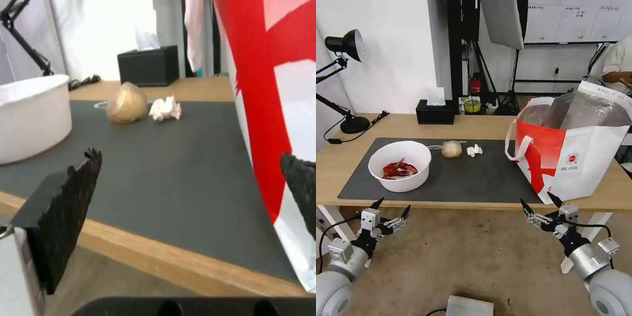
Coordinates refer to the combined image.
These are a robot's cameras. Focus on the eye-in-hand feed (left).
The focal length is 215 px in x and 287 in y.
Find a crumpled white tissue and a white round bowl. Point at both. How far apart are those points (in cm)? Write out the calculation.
Crumpled white tissue: pixel (165, 108), depth ≈ 48.0 cm
White round bowl: pixel (14, 119), depth ≈ 37.7 cm
Offset across the image ≈ 26.7 cm
Depth offset = 48.0 - 37.7 = 10.3 cm
Distance = √(offset across the image² + depth offset²) = √(26.7² + 10.3²) = 28.6 cm
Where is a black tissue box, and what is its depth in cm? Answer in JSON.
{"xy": [148, 66], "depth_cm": 76.9}
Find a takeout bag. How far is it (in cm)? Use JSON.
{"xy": [313, 87], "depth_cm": 13.5}
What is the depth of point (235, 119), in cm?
46.0
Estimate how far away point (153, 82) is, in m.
0.78
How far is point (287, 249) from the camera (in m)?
0.18
